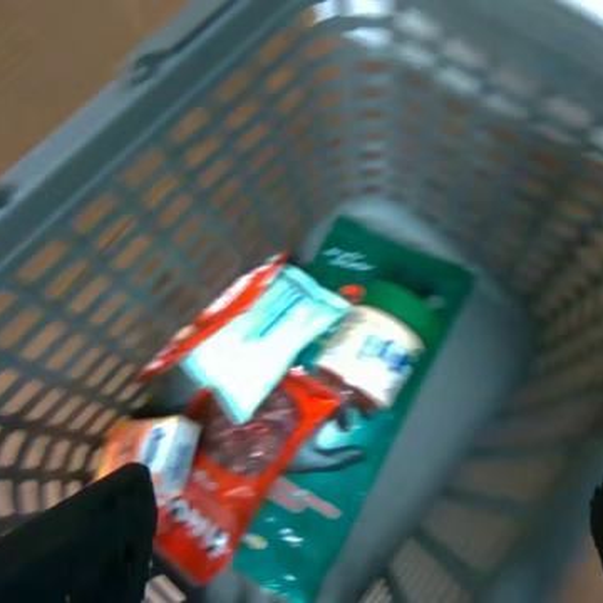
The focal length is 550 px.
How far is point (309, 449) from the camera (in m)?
0.432
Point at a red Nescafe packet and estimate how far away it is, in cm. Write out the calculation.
Position in the image: (245, 451)
Edge pixels: (162, 550), (286, 374)
Span in the image = sqrt((286 - 162)^2 + (550 - 374)^2) = 215 px
Real span: about 15.7 cm
Depth = focal length * real span / span in the image = 550 * 15.7 / 215 = 40.2 cm
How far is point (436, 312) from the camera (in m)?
0.477
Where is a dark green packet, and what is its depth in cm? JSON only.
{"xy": [302, 526], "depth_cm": 41.7}
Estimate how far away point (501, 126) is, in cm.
35.8
